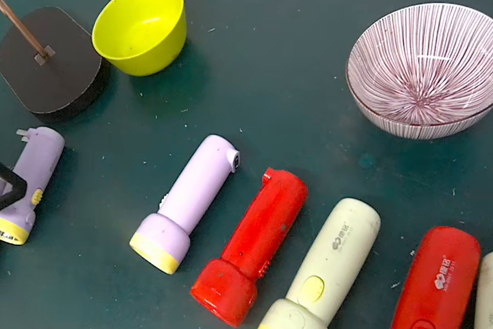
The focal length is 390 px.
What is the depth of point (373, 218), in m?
0.281
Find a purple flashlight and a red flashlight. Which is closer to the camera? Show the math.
Purple flashlight: at (159, 242), depth ≈ 32.0 cm
Red flashlight: at (225, 290), depth ≈ 28.8 cm
Depths: 28.8 < 32.0
Answer: red flashlight
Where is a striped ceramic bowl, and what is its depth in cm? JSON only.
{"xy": [431, 61], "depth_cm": 33.9}
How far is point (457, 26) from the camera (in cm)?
32.4
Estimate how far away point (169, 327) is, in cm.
33.0
